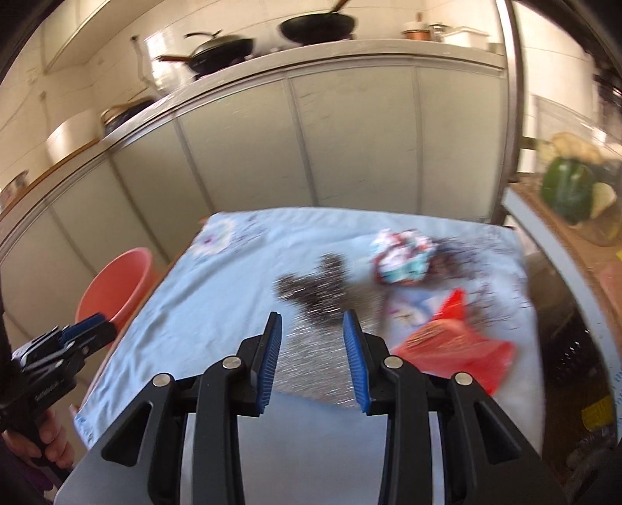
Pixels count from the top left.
what's the real distance the spot at pixel column 170, row 128 to the spot at pixel column 452, row 224
Round it. Tell me briefly.

About 86 centimeters.

what's the real distance the spot at pixel column 331, row 343 to the spot at pixel column 186, row 143
Round it. Tell me briefly.

About 81 centimeters.

what's the real distance the spot at pixel column 430, row 397 to the spot at pixel column 447, row 311
Round it. Tell me briefly.

About 13 centimeters.

Along the viewing direction, how far away is the spot at pixel column 452, row 224? Round it. Tell me briefly.

26 centimeters.

What's the depth of the spot at pixel column 430, row 397 in this frame? Round it. Tell me briefly.

Approximately 6 centimeters.

What's the camera's distance to the spot at pixel column 186, row 143? Round it. Tell me briefly.

About 68 centimeters from the camera.

Which of the two, the spot at pixel column 186, row 203 or the spot at pixel column 447, row 311, is further from the camera? Tell me briefly.

The spot at pixel column 186, row 203 is deeper.

